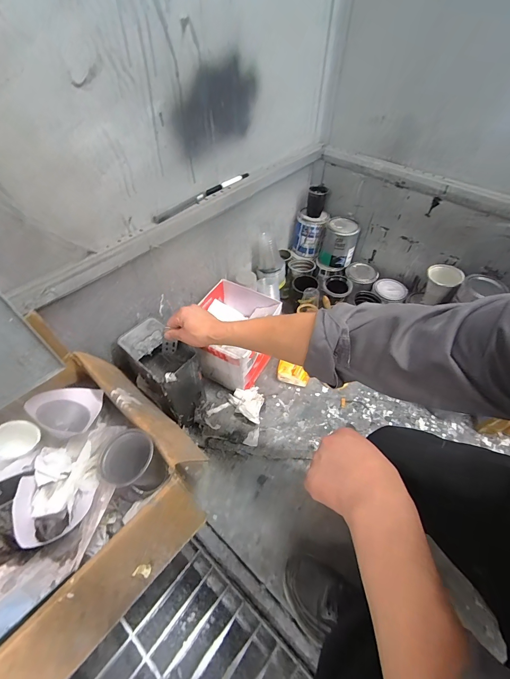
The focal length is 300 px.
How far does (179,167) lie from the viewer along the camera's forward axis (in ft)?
2.030

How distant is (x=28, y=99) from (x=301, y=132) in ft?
3.029

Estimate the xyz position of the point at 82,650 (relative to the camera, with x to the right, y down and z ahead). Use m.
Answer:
(-0.257, 0.466, 0.449)

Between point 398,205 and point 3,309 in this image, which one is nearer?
point 3,309

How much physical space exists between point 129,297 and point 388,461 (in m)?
0.612

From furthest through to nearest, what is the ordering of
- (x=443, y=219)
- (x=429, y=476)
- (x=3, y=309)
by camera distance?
1. (x=443, y=219)
2. (x=429, y=476)
3. (x=3, y=309)

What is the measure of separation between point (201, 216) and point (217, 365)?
367 mm

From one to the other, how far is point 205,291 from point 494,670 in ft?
2.712

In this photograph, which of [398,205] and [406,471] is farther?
[398,205]

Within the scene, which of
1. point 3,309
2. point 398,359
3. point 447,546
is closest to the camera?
point 398,359

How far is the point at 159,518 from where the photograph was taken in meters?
0.467

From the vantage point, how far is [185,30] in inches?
19.80

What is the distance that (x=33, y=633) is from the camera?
371mm

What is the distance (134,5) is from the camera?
17.07 inches

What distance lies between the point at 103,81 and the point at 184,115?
163 millimetres

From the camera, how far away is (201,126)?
61.7 centimetres

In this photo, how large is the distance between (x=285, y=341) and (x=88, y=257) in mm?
390

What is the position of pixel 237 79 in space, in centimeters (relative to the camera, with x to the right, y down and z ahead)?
(-3.5, -53.0, 61.0)

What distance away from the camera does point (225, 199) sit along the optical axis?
72.1 centimetres

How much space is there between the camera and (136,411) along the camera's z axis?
0.548 meters

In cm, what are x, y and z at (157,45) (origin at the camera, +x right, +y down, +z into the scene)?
(-15.5, -46.9, 47.7)

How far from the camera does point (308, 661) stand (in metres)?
0.550
